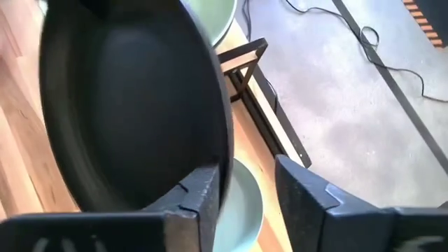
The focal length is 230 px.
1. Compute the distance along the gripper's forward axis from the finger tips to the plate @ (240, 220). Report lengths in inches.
About 8.2 inches
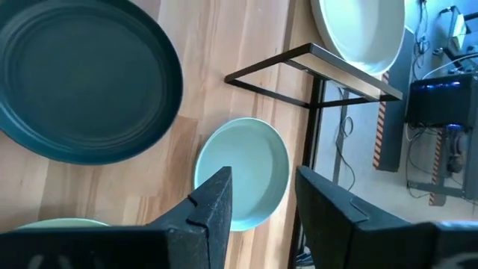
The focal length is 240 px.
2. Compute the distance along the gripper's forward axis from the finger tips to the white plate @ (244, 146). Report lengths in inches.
About 11.4 inches
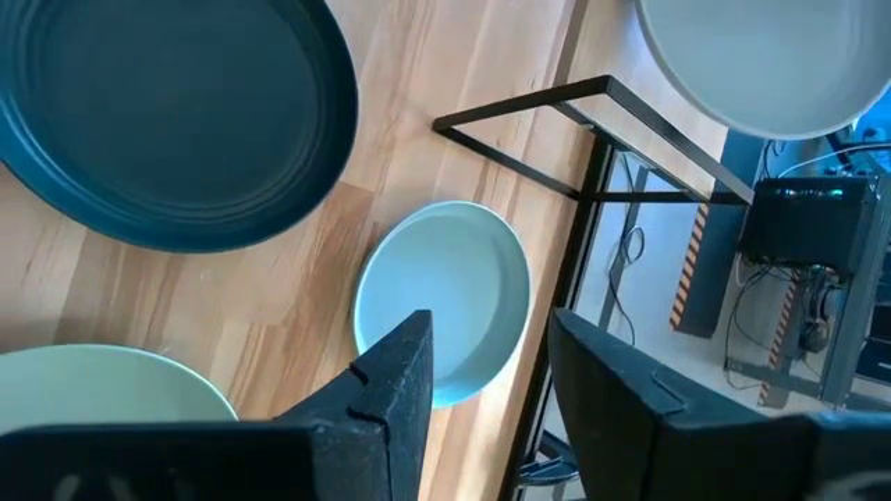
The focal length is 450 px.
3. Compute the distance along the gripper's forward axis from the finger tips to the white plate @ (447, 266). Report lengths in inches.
About 11.4 inches
